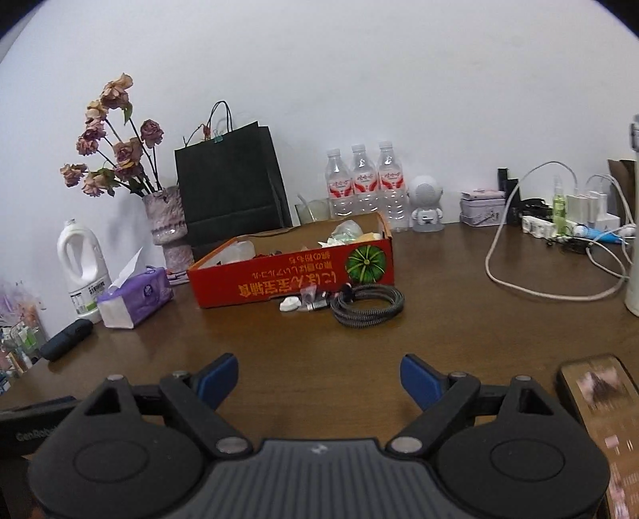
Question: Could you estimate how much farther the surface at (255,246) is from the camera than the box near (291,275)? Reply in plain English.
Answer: About 0.220 metres.

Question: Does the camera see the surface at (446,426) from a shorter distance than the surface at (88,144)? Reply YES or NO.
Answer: YES

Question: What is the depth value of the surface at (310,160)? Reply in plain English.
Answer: Looks like 0.701 metres.

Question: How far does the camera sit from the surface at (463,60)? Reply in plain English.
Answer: 0.523 metres.

